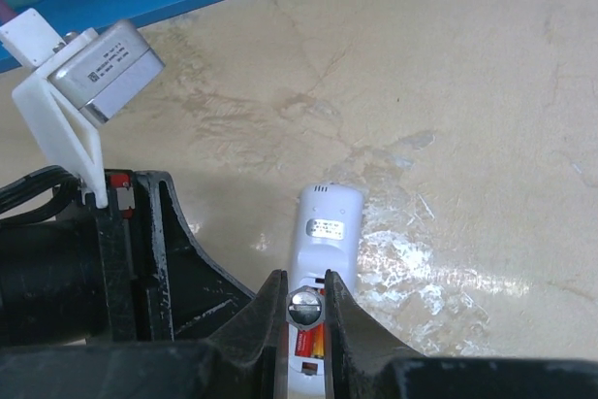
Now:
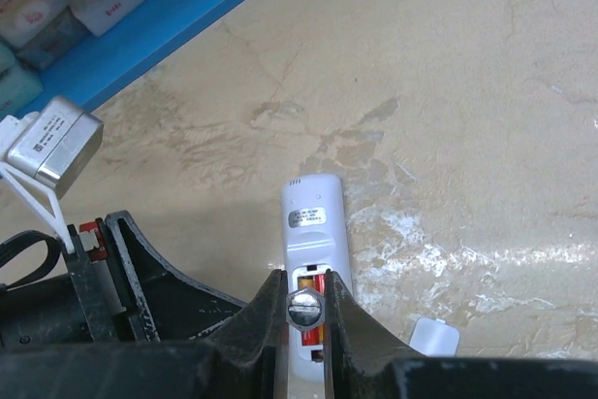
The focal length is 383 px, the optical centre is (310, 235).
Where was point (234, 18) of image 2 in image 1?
out of view
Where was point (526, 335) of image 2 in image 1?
hidden
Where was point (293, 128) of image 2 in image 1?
[324, 130]
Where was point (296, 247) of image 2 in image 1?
[307, 255]
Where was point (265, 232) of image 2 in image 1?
[273, 229]
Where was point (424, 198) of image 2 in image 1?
[438, 237]
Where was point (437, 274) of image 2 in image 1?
[433, 312]
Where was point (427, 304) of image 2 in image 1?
[418, 338]
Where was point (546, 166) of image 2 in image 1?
[551, 237]
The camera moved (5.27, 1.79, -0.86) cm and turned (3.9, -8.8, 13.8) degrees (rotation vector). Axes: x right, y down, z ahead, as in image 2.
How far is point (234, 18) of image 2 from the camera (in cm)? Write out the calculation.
Match in image 1: out of view, so can't triangulate
Depth by eye: about 34.5 cm
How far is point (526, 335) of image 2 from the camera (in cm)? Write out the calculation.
Match in image 1: hidden, so can't triangulate
Depth by eye: about 23.0 cm
